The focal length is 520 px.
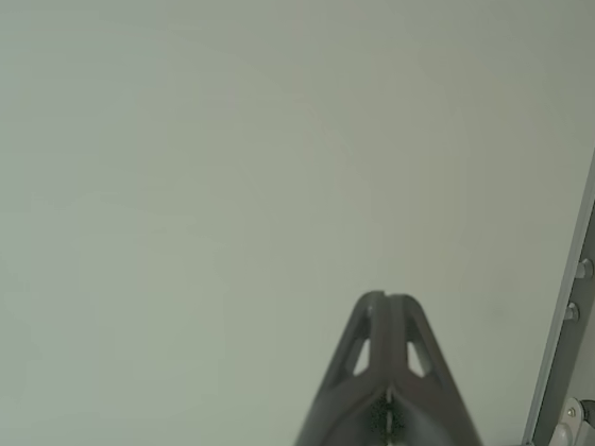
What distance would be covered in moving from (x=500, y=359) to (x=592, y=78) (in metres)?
0.475

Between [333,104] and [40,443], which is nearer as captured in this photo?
[333,104]

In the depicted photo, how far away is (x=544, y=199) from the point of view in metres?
0.723

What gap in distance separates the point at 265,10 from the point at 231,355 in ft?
1.670

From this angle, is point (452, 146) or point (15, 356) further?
point (15, 356)

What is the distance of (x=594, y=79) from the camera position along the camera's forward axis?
2.125 ft

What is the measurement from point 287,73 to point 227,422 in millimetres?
591

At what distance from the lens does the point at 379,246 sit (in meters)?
0.761

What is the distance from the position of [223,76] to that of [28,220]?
1.070ft

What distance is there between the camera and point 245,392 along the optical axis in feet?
2.879

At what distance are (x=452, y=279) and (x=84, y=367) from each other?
0.593 metres

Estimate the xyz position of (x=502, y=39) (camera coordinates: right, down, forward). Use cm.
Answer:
(25.2, -22.7, 63.4)

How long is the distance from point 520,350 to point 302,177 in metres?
0.483

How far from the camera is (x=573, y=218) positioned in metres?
0.733

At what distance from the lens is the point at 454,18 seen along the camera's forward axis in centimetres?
62.6

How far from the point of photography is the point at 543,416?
0.943 meters

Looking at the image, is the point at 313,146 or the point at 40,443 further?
the point at 40,443

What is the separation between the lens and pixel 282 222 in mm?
747

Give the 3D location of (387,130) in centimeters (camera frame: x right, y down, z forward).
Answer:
(11.9, -12.1, 68.8)

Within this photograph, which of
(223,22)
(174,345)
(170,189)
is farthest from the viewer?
(174,345)

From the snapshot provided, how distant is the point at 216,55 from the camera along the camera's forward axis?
65.7cm

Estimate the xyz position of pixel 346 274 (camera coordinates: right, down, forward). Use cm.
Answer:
(7.5, 7.9, 78.3)

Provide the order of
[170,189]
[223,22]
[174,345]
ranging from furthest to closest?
[174,345] → [170,189] → [223,22]
